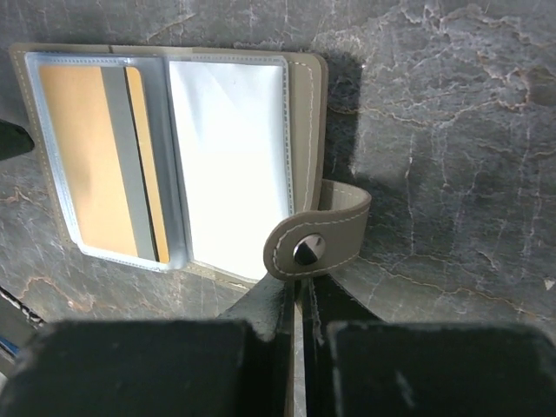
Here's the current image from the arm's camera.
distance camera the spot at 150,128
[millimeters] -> It's about 150 millimeters away.
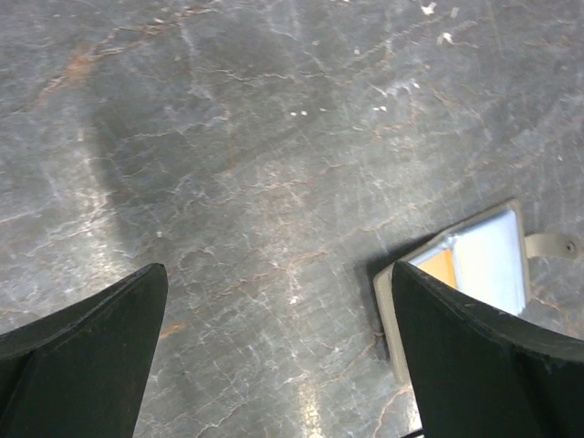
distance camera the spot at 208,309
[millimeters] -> It's about 267 millimeters away.
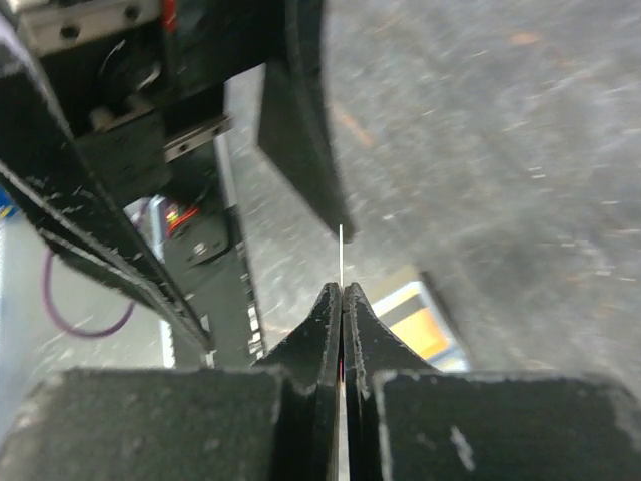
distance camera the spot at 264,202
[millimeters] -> It's about 482 millimeters away.
